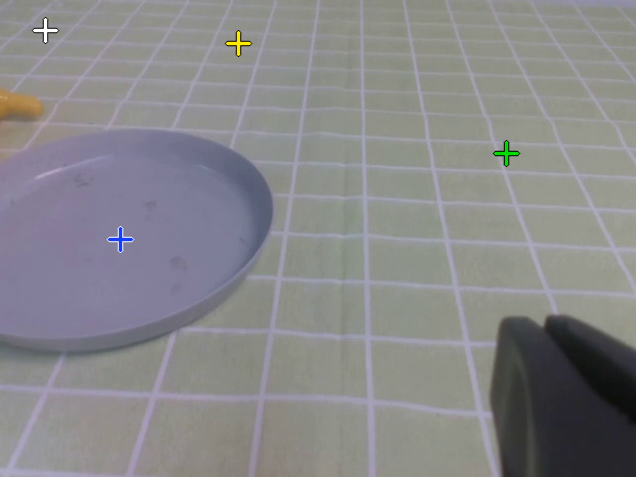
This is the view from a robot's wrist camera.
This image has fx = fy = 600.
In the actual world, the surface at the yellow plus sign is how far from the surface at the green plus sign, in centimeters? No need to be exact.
roughly 30 centimeters
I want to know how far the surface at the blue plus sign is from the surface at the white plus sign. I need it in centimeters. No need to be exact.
roughly 37 centimeters
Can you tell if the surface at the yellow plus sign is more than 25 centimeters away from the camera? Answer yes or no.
yes
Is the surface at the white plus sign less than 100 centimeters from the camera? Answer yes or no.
yes
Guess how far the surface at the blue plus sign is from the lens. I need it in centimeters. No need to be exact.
roughly 36 centimeters
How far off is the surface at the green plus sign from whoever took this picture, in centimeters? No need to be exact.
roughly 46 centimeters
